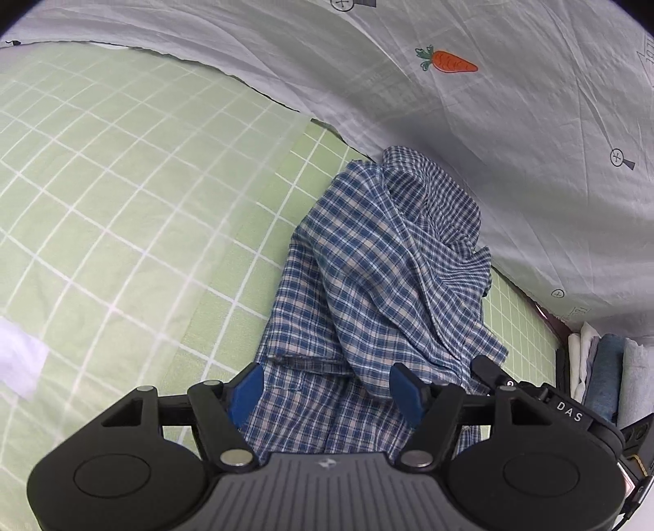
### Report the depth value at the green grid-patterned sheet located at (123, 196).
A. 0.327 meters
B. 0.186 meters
B. 0.186 meters

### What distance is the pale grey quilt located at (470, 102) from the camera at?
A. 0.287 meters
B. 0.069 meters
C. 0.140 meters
A. 0.287 meters

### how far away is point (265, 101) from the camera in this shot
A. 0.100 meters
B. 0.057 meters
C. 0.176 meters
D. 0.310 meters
D. 0.310 meters

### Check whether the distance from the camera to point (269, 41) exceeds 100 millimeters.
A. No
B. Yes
B. Yes

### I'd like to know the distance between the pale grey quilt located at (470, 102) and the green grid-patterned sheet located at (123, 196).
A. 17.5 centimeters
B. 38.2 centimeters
B. 38.2 centimeters

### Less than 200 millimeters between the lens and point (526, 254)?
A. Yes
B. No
B. No

